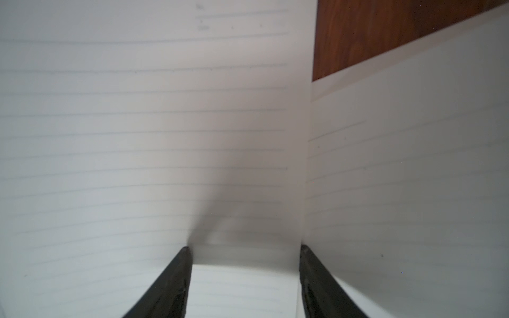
**Question:** Shifting the gripper to the camera's left: is that moving closer to the page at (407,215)?
1) yes 2) no
**Answer:** 2

**Question:** Put a dot at the midpoint of the page and the notebook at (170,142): is the page to the dot's left or right?
1) right 2) left
**Answer:** 1

**Question:** Suppose the robot wants the notebook to leave its view as fast as possible. Should it rotate the camera left or right?
1) left 2) right
**Answer:** 2

